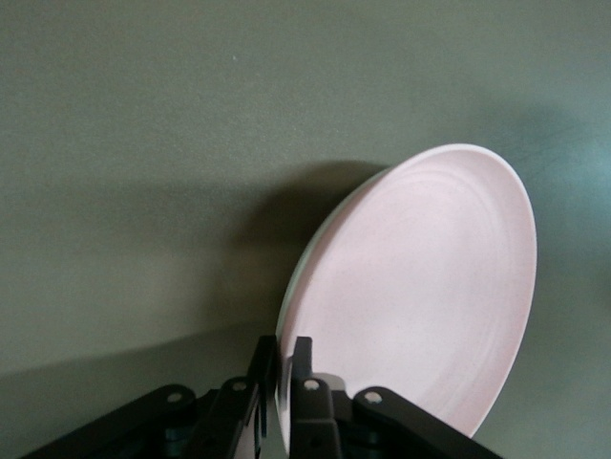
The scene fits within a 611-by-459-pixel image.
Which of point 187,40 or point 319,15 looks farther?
point 319,15

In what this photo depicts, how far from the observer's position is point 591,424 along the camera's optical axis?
426 mm

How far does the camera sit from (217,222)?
0.17 metres

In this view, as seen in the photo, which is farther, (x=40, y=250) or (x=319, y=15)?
(x=319, y=15)

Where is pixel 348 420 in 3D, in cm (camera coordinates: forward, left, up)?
(10.9, -1.2, -5.5)

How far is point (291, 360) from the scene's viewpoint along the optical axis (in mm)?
144

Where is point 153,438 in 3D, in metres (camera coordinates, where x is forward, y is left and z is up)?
(0.101, 0.043, -0.056)

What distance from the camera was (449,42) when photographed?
23.2cm

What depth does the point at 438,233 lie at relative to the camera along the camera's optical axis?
0.20 m

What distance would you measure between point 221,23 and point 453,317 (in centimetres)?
20.3

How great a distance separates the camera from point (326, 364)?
0.18 m

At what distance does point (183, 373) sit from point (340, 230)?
0.10 meters

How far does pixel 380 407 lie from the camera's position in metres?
0.10

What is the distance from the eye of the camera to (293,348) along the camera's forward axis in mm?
144

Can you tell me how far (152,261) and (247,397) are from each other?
74 mm

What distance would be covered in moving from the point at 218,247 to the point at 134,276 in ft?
0.12

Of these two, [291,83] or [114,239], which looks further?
[291,83]

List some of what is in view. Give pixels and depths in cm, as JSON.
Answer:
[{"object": "pink plate", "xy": [430, 288], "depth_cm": 21.2}]
